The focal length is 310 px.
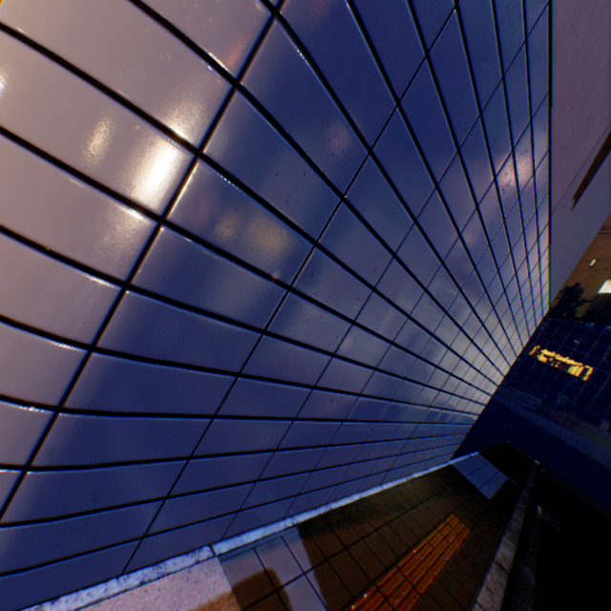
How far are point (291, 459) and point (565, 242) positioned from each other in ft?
20.4

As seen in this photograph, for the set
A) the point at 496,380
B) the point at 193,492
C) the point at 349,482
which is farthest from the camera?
the point at 496,380

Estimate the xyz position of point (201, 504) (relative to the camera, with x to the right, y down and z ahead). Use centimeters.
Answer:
(-67, 129, 199)

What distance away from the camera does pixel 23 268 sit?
3.36ft

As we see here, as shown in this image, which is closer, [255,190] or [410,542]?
[255,190]

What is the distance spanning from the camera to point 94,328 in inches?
45.1

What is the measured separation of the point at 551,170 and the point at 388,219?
2927mm

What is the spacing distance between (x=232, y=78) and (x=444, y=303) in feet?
9.01

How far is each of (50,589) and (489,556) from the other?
17.6 ft

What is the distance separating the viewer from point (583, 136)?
3.70 m

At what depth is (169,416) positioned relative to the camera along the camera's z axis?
1.51 m

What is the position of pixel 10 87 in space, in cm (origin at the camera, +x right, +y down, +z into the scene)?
(-92, -68, 95)

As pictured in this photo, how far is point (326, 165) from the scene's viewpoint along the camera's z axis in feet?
4.81

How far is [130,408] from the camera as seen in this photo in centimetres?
135

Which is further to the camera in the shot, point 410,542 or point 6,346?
point 410,542

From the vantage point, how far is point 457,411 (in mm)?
5832

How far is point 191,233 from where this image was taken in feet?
3.94

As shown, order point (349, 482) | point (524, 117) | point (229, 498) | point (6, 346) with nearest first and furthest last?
point (6, 346) < point (229, 498) < point (524, 117) < point (349, 482)

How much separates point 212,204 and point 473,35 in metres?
1.79

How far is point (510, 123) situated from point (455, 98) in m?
0.90

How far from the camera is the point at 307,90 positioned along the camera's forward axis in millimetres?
1244

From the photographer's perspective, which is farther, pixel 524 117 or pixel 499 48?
pixel 524 117

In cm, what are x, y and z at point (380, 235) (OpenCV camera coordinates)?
(48, -45, 196)
